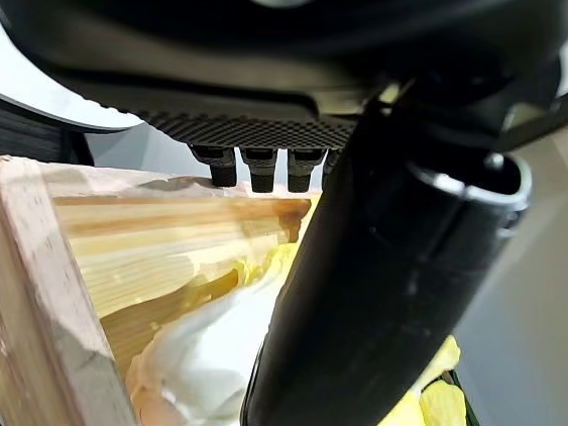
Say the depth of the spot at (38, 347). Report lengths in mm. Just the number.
98
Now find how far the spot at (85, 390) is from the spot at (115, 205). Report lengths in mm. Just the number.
84
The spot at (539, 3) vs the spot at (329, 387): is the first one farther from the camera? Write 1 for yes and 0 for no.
0
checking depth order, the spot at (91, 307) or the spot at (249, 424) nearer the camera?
spot at (249, 424)
